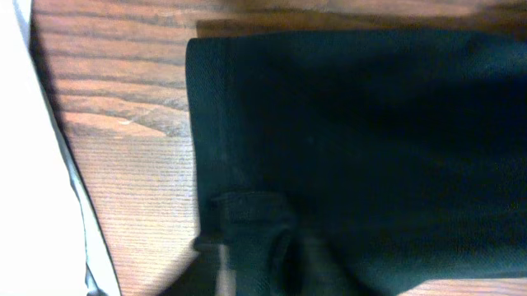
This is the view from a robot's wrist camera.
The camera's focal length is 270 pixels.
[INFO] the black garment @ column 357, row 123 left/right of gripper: right
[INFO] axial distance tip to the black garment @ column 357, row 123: 73 mm
